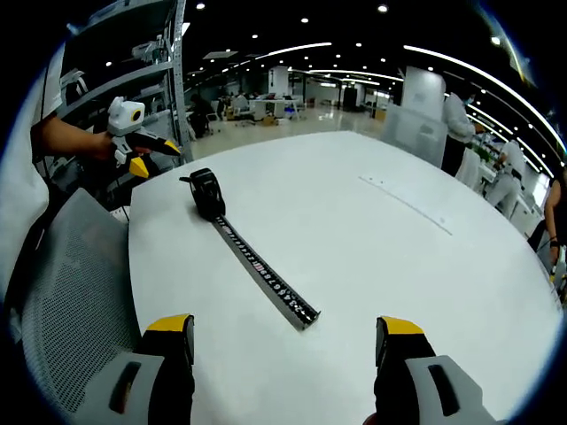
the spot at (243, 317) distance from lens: 19.7 cm
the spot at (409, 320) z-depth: 18.3 cm
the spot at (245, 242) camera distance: 28.5 cm
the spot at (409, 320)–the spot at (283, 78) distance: 653.8 cm
